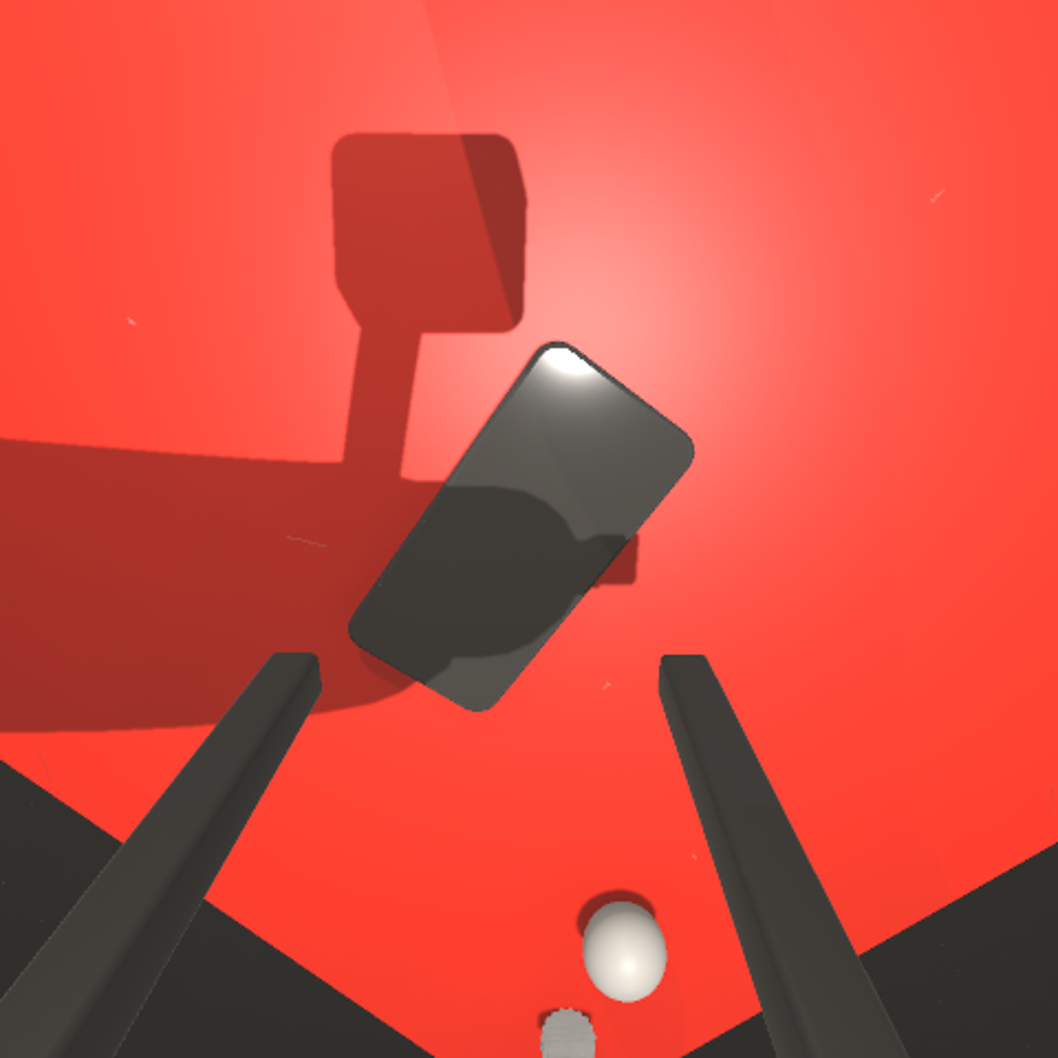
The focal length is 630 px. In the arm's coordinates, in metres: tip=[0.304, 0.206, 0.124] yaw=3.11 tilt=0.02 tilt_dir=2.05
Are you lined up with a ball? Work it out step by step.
Ball: at (624, 951)
Going straight down, the gripper lands at: (505, 534)
Gap right in the picture ≈ 0.054 m
Gap up in the picture ≈ -0.190 m
Picture right, in the arm's axes = (cos(yaw), sin(yaw)) = (cos(3.11), sin(3.11)) = (-1.000, 0.032)
Picture up, in the arm's axes = (-sin(yaw), cos(yaw)) = (-0.032, -1.000)
Move = gap right × picture right + gap up × picture up = 0.054 × (-1.000, 0.032) + (-0.190) × (-0.032, -1.000) = (-0.048, 0.192) m
Target = tip + move = (0.304, 0.206) + (-0.048, 0.192) = (0.256, 0.398) m
Length of the move = √((-0.048)² + 0.192²) = 0.198 m
Lined up (within 0.02 m)? 0.198 ≥ 0.02, so no
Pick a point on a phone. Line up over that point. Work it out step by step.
Phone: at (521, 527)
Going straight down, the gripper lands at: (505, 534)
Gap right in the picture ≈ 0.006 m
Gap up in the picture ≈ 0.003 m
Picture right, in the arm's axes = (cos(yaw), sin(yaw)) = (cos(3.11), sin(3.11)) = (-1.000, 0.032)
Picture up, in the arm's axes = (-sin(yaw), cos(yaw)) = (-0.032, -1.000)
Move = gap right × picture right + gap up × picture up = 0.006 × (-1.000, 0.032) + 0.003 × (-0.032, -1.000) = (-0.006, -0.003) m
Target = tip + move = (0.304, 0.206) + (-0.006, -0.003) = (0.298, 0.203) m
Length of the move = √((-0.006)² + (-0.003)²) = 0.007 m
Lined up already (within 0.02 m)? 0.007 < 0.02, so yes
